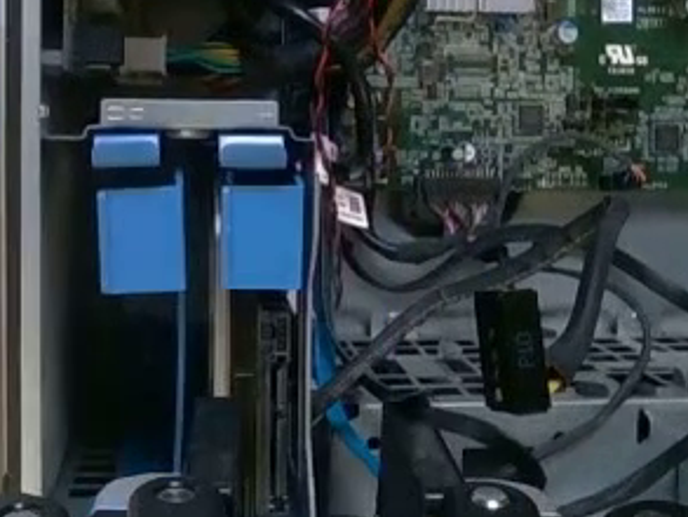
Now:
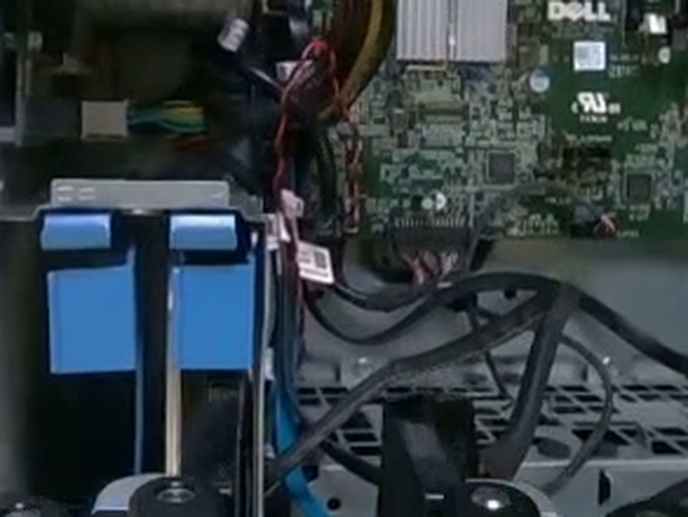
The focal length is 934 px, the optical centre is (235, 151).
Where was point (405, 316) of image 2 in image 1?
[435, 266]
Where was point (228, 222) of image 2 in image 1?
[278, 141]
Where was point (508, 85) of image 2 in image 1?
[536, 37]
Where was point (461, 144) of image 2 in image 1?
[490, 96]
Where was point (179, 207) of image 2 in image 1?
[228, 128]
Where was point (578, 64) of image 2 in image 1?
[606, 16]
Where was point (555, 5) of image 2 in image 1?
out of view
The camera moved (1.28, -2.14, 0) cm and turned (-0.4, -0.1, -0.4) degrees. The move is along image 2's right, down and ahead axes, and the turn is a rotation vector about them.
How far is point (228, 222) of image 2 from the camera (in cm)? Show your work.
Same point in image 1: (278, 141)
Lens distortion: small
Corrected for the turn = (278, 141) rotated by (0.4, 0.1, 0.4) degrees = (280, 135)
Parallax in y = 135 - 222 = -87 px
Pixels from centre = 135 - 151 = -16 px
Depth = (focal length * move down - pixels from centre * move ahead) / parallax = (934 * (-2.14) - (-16) * 0) / (-87) = (-1998.76 - 0) / (-87) = -1998.76 / (-87) = 23.0 cm
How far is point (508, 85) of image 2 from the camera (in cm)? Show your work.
Same point in image 1: (536, 37)
Lens distortion: small
Corrected for the turn = (536, 37) rotated by (0.4, 0.1, 0.4) degrees = (539, 32)
Parallax in y = 32 - 85 = -53 px
Pixels from centre = 32 - 151 = -119 px
Depth = (focal length * move down - pixels from centre * move ahead) / parallax = (934 * (-2.14) - (-119) * 0) / (-53) = (-1998.76 - 0) / (-53) = -1998.76 / (-53) = 37.7 cm
